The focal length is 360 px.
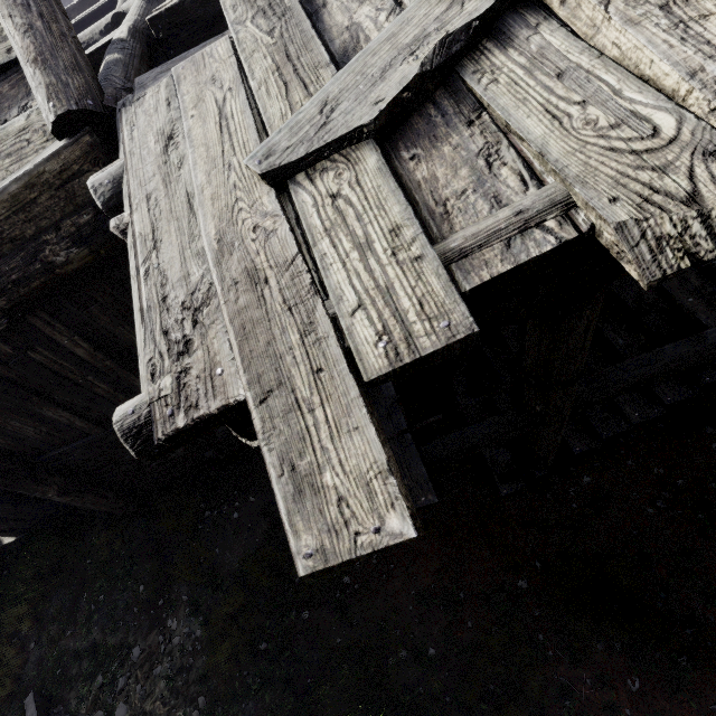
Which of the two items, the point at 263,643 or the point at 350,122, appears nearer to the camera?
the point at 350,122

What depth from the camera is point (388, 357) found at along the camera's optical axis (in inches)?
56.1

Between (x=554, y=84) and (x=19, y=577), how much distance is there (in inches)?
424

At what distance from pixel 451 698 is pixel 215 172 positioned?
20.2 ft

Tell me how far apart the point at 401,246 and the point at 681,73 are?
3.85 ft

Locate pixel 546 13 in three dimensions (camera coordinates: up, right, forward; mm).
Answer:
(1644, 901, 1711)

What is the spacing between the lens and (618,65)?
1.47m

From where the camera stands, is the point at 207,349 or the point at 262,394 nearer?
the point at 262,394

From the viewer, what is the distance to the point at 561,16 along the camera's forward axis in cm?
167

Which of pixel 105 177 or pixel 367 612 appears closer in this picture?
pixel 105 177

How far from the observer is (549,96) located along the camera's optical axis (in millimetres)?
1521

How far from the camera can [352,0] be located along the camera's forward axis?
2236 millimetres

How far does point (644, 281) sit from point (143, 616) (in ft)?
27.5

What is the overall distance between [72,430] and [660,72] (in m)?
7.03

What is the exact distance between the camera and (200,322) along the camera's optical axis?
5.86 feet

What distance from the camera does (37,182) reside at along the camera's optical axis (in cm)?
287

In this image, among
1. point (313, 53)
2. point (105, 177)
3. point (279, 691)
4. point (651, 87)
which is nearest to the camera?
point (651, 87)

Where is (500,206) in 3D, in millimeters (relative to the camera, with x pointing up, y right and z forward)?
(631, 593, 1489)

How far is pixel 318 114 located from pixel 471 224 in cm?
103

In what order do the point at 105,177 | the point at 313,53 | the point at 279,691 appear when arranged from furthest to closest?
the point at 279,691 > the point at 105,177 > the point at 313,53

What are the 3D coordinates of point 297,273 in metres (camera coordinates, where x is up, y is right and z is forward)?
(0.39, -0.28, 1.67)

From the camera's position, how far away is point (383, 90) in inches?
67.8

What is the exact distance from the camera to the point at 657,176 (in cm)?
125
